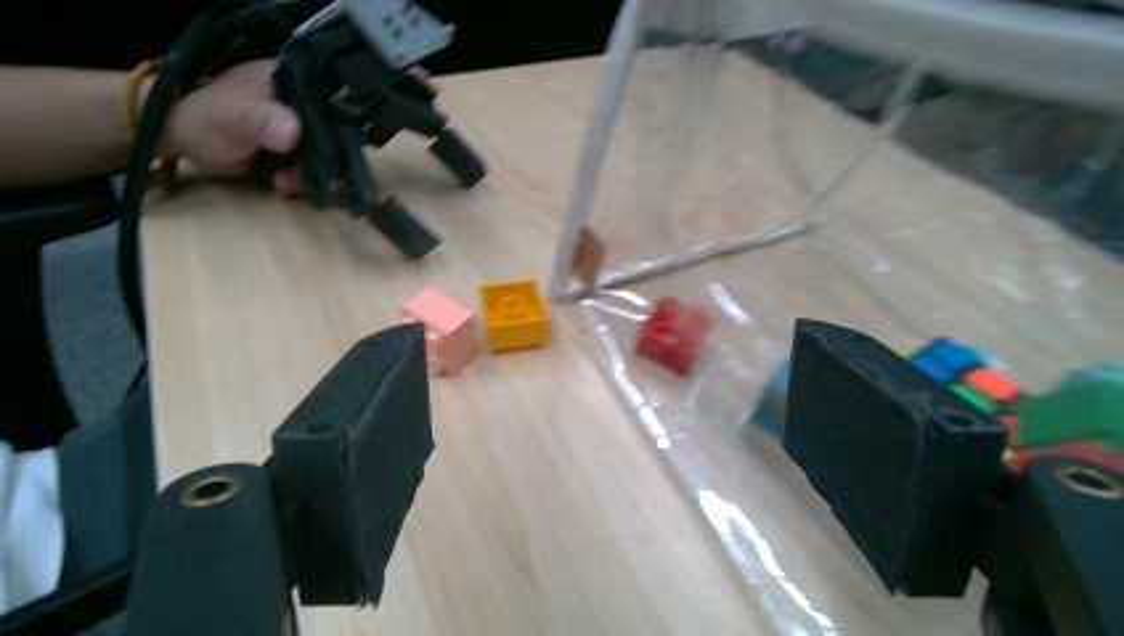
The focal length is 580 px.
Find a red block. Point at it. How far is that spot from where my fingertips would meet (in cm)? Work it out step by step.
Where the fingertips would meet: pixel (607, 352), depth ≈ 11.2 cm
Red block: pixel (677, 327), depth ≈ 30.2 cm
Forward = object depth - fingertip depth = 30.2 - 11.2 = 19.0 cm
Right of the fingertips ≈ 5.2 cm
Down from the fingertips ≈ -0.2 cm
Total distance = √(forward² + right² + down²) = √(19.0² + 5.2² + (-0.2)²) = 19.7 cm
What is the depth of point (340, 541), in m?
0.07
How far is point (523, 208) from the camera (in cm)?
40.7
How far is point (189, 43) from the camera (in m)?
0.34
